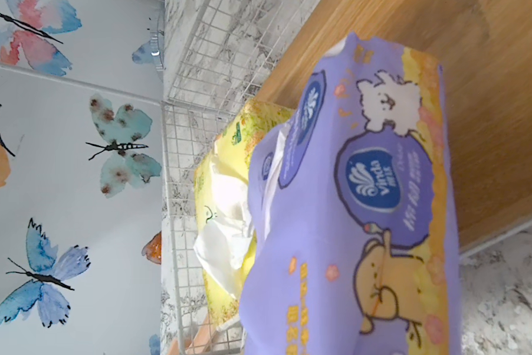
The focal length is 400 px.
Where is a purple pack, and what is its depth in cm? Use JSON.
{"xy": [348, 309], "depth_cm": 10.8}
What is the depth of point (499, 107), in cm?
17.3
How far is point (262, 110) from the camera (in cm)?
26.8
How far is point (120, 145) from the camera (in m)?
0.634
